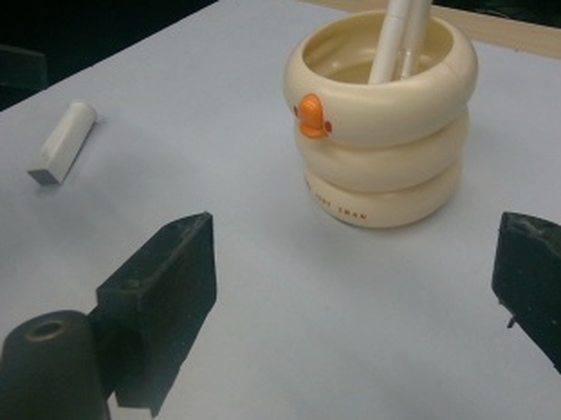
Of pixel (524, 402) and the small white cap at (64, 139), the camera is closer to pixel (524, 402).
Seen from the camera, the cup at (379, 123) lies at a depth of 0.173 m.
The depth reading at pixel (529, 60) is 0.320 m.
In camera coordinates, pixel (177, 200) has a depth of 0.295 m.
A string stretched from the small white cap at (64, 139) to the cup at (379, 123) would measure 0.288 m.
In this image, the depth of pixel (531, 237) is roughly 0.077 m.
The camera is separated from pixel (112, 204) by 0.309 m.
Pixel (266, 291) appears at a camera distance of 0.228 m.
